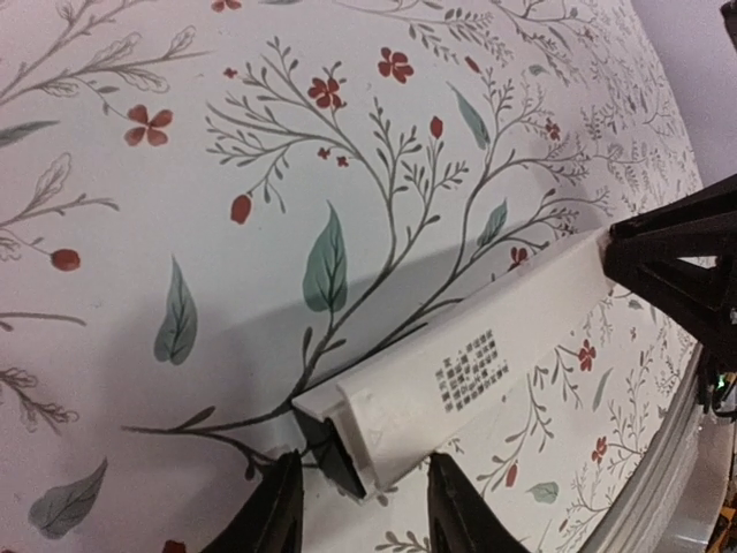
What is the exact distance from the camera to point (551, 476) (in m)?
0.159

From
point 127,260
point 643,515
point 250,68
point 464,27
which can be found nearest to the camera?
point 127,260

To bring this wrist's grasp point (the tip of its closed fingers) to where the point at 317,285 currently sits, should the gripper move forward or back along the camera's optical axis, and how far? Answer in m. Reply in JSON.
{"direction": "forward", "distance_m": 0.019}

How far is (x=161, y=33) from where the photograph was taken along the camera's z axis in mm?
94

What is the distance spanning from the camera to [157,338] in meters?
0.089

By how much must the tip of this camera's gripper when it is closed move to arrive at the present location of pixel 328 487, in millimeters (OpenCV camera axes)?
(-11, 13, 12)

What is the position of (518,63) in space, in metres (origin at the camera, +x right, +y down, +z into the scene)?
(0.083, -0.112, 0.182)

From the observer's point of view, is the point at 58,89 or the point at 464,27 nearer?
the point at 58,89

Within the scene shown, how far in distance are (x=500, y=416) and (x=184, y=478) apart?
0.383ft

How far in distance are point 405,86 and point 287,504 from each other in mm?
141

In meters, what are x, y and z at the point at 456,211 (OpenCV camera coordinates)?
(0.034, -0.022, 0.143)

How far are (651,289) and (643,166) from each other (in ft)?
0.629

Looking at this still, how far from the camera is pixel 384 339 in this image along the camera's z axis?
0.397 ft

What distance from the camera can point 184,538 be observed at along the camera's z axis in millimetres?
83

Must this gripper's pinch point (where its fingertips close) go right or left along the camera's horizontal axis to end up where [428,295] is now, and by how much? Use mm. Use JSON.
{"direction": "right", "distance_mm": 21}

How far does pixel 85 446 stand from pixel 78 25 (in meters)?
0.119

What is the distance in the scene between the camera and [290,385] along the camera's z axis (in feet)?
0.343

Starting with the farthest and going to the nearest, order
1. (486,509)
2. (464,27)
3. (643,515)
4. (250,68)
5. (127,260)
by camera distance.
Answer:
(643,515), (464,27), (250,68), (127,260), (486,509)

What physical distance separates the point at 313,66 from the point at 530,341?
115 mm

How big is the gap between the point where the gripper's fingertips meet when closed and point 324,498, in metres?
0.024

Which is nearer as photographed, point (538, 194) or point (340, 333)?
point (340, 333)

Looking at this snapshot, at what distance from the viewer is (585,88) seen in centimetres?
22.4

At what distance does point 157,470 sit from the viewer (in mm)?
83

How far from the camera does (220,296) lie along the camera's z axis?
0.098 m

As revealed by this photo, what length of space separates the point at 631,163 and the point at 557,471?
9.07 inches

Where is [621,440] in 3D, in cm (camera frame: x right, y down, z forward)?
(16.5, 10.9, 20.1)

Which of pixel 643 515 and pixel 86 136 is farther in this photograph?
pixel 643 515
